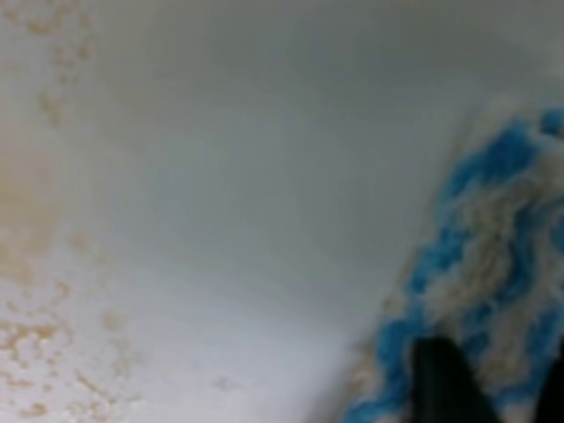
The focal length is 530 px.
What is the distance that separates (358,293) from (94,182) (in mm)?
63

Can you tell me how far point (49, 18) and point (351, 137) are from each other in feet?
0.200

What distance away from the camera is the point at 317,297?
125 mm

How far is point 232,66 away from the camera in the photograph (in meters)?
0.104

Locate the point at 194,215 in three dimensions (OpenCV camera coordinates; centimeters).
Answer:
(-1.7, -0.2, 11.4)

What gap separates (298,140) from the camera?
0.362ft

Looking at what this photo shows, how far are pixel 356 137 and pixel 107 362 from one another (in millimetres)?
76

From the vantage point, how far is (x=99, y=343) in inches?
4.83

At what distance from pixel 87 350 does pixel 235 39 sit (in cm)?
7.6

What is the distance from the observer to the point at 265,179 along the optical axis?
0.369ft

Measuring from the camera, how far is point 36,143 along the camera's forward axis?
10.5cm

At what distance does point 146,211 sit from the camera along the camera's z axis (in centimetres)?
11.2

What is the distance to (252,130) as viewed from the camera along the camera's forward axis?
0.108m

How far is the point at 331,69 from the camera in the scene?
10.6 cm

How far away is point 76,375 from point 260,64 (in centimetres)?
8.2

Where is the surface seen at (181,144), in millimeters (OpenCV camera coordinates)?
(-18, -17, 108)

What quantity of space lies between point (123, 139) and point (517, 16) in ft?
0.267

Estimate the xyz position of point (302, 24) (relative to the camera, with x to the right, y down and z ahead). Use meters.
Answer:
(0.006, -0.039, 0.102)
